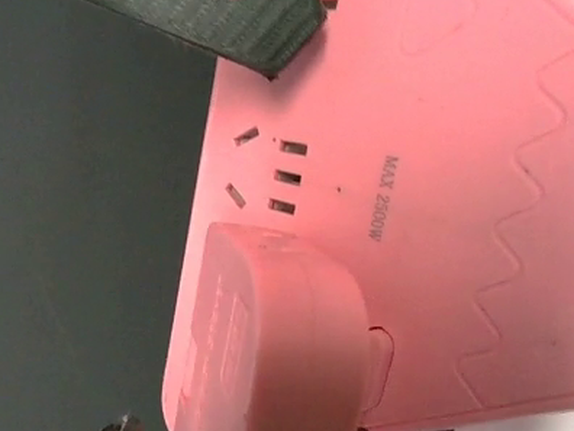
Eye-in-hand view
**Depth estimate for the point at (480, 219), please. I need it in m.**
~0.095 meters

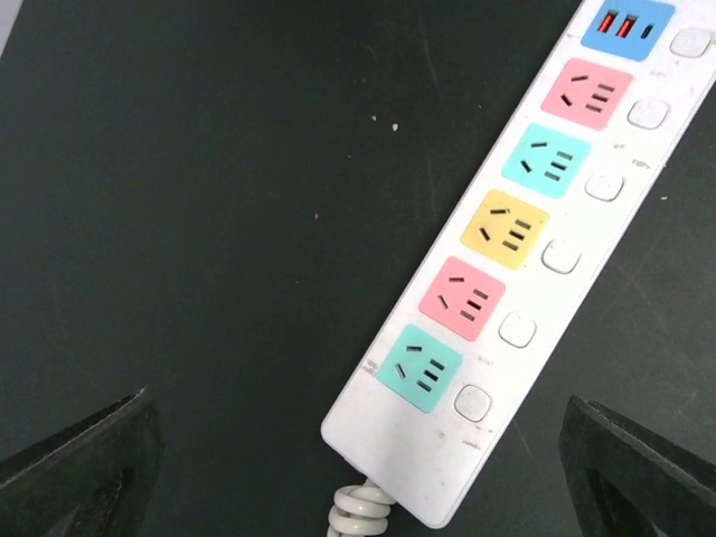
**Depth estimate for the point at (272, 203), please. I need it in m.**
~0.314 meters

